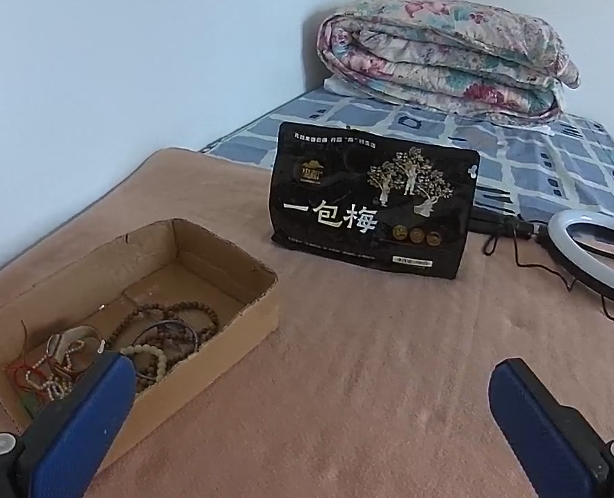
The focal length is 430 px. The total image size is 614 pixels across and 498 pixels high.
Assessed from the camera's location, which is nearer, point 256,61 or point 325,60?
point 256,61

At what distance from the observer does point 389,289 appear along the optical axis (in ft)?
1.561

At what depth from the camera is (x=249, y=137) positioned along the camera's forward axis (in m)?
0.886

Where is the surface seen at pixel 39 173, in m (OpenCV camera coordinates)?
(-0.369, -0.100, 0.502)

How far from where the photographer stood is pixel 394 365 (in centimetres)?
38.3

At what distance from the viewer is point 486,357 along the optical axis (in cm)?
39.0

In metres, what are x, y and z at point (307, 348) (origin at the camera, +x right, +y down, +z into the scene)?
(0.000, 0.094, 0.400)

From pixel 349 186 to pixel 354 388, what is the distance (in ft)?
0.769

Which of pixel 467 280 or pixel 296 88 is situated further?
pixel 296 88

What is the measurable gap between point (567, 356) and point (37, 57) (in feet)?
2.378

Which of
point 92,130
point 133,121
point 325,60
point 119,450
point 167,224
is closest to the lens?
point 119,450

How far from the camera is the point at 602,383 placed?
13.76 inches

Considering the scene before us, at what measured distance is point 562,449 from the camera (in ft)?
0.226

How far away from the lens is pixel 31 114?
45.9cm

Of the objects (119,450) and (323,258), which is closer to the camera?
(119,450)

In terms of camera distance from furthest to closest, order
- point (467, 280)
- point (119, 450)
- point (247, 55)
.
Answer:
1. point (247, 55)
2. point (467, 280)
3. point (119, 450)

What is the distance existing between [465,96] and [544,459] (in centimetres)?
117.7

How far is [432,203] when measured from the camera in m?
0.466

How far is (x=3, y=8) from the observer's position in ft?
1.164

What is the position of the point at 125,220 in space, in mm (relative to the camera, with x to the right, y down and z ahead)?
(-256, -38, 566)

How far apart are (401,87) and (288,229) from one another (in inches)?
31.45

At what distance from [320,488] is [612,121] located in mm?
1685

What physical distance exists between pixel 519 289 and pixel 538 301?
0.029m
